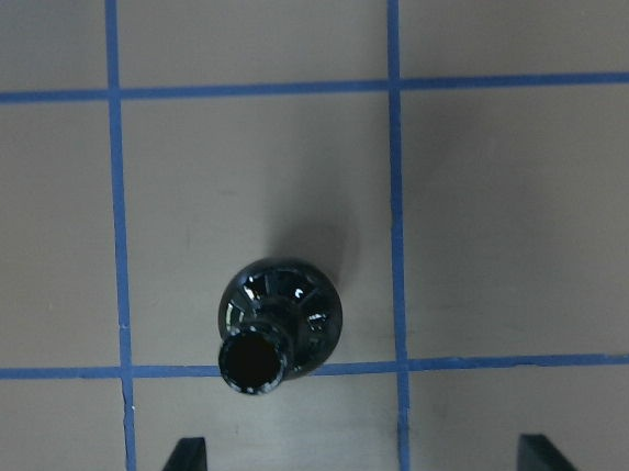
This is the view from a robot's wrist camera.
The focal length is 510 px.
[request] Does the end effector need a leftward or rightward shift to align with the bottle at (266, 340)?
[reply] Left
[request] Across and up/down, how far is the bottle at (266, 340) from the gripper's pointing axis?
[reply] 0.033 metres to the left and 0.025 metres up
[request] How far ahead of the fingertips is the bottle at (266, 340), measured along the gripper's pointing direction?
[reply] 0.036 metres
